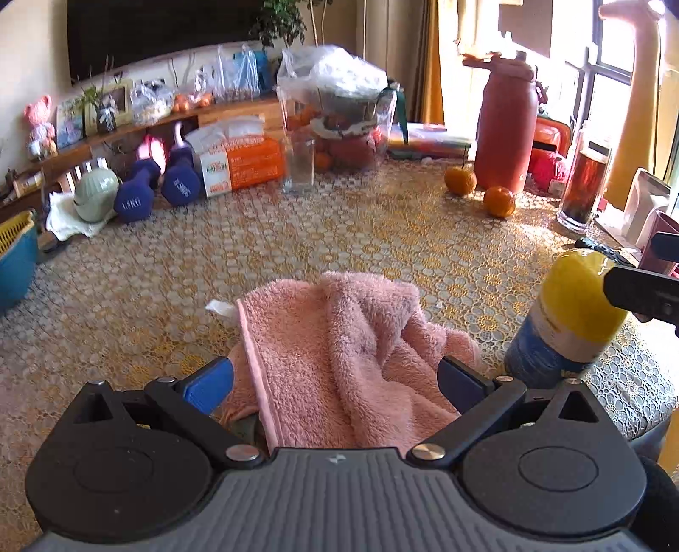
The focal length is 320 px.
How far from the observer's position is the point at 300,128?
51.7 centimetres

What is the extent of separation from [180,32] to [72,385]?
1.819m

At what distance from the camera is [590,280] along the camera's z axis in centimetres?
13.3

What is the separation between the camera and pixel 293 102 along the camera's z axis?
0.467 meters

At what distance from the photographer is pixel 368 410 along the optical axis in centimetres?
13.9

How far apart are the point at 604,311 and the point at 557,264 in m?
0.042

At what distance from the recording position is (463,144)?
1.925 feet

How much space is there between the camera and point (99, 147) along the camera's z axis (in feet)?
4.278

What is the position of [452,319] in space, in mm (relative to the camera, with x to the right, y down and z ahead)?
(100, 31, 259)

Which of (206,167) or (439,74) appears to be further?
(439,74)

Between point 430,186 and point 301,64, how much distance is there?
0.281 metres

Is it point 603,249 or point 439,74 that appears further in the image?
point 439,74

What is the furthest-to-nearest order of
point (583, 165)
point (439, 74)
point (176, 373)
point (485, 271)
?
1. point (439, 74)
2. point (583, 165)
3. point (485, 271)
4. point (176, 373)

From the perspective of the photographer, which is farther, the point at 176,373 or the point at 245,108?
the point at 245,108

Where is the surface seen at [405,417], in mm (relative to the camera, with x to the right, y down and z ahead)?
(35, 68, 148)

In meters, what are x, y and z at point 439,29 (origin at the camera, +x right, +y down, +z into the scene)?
(0.502, -1.233, 1.112)

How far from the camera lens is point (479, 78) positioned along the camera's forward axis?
1.348 meters

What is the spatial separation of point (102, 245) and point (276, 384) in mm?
373

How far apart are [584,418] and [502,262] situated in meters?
0.295

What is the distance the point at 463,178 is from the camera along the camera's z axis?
0.442 m

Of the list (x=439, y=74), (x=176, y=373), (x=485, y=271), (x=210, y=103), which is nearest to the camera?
(x=176, y=373)

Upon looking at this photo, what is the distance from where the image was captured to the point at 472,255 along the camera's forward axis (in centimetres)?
33.4

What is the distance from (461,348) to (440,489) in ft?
0.606
